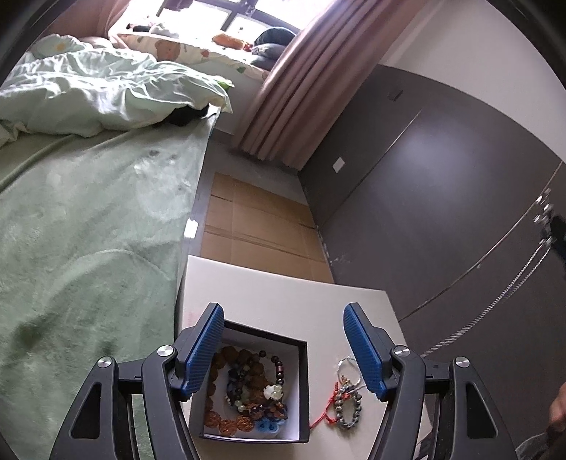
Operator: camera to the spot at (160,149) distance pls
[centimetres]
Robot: Depth: 43 cm.
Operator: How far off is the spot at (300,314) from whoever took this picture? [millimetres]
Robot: Maybe 323 mm.
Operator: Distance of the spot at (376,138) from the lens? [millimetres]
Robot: It's about 1145 mm away.
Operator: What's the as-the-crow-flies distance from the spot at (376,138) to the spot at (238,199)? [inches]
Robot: I get 34 in.
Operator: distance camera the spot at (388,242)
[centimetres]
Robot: It's roughly 93 cm from the lens.
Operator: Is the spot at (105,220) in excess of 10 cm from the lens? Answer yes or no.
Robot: Yes.
